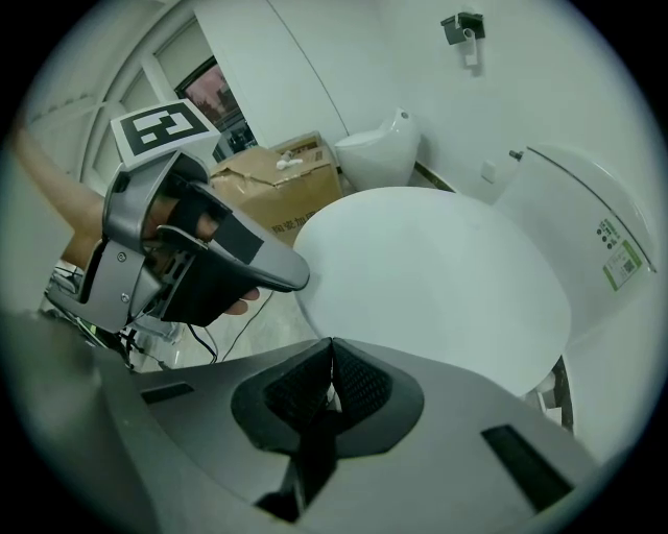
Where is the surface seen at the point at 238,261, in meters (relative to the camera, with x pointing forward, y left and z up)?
(0.087, 0.057, 0.002)

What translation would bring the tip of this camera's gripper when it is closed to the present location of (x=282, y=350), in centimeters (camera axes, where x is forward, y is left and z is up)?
(-2.1, 2.4, 0.1)

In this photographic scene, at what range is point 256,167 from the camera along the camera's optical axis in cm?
75.2

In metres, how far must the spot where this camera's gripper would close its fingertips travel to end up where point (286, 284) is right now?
0.05

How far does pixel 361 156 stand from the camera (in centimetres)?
100.5

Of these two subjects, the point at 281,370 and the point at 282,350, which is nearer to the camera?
the point at 281,370

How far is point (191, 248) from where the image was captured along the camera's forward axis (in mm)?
76

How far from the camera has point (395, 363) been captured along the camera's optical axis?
6.7 centimetres

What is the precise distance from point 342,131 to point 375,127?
34.0 cm

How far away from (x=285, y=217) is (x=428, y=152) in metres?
1.28

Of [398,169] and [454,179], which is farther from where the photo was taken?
[398,169]

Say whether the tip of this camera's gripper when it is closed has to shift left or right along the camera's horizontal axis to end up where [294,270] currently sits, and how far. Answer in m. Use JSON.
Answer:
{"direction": "left", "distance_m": 0.022}

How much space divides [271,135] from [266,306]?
67.43 inches

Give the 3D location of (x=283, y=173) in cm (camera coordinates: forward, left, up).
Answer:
(78.2, 27.9, 50.6)

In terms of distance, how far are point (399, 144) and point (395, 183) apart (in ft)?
1.01

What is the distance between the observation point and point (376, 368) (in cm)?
6.5

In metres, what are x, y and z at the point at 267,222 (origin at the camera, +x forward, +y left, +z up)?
(0.860, 0.383, 0.244)

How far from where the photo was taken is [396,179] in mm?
1095

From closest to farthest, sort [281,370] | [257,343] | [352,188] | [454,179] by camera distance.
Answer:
1. [281,370]
2. [257,343]
3. [454,179]
4. [352,188]

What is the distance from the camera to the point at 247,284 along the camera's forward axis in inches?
4.58

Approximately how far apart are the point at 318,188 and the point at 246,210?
41.4cm

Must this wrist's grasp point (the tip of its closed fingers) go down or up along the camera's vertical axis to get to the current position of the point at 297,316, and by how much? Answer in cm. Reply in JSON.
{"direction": "down", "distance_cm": 20.9}

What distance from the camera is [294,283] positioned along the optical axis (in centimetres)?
11.8

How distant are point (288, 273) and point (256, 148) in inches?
50.99

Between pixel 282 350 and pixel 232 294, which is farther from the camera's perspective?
pixel 232 294

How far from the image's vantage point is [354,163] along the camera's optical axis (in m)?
1.07

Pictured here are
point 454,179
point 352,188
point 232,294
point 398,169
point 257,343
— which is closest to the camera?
point 232,294
